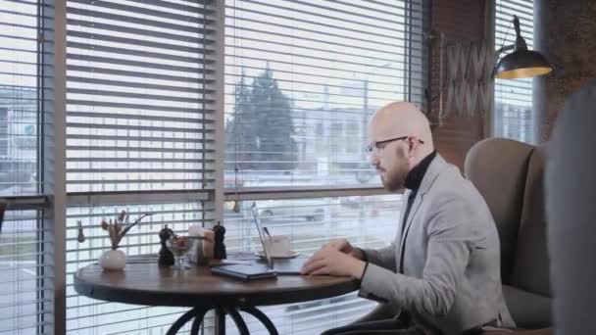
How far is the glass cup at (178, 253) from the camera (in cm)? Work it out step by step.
Endpoints: (178, 235), (178, 268)
Real size ≈ 11.7 cm
Size in pixels = 268 - 235 = 33 px
Focal length ≈ 630 px
Depth = focal length * real size / size in pixels = 630 * 11.7 / 33 = 223.4 cm
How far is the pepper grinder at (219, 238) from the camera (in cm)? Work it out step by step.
Endpoints: (218, 222), (220, 260)
Real size ≈ 15.1 cm
Size in pixels = sqrt((220 - 218)^2 + (260 - 222)^2) = 38 px
Depth = focal length * real size / size in pixels = 630 * 15.1 / 38 = 250.3 cm
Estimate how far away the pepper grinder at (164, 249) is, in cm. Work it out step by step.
Endpoints: (166, 225), (166, 266)
Real size ≈ 15.3 cm
Size in pixels = 266 - 225 = 41 px
Depth = focal length * real size / size in pixels = 630 * 15.3 / 41 = 235.1 cm
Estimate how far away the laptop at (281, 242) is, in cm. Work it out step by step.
Endpoints: (250, 209), (301, 267)
Real size ≈ 29.0 cm
Size in pixels = sqrt((301 - 250)^2 + (267 - 209)^2) = 77 px
Depth = focal length * real size / size in pixels = 630 * 29.0 / 77 = 237.3 cm
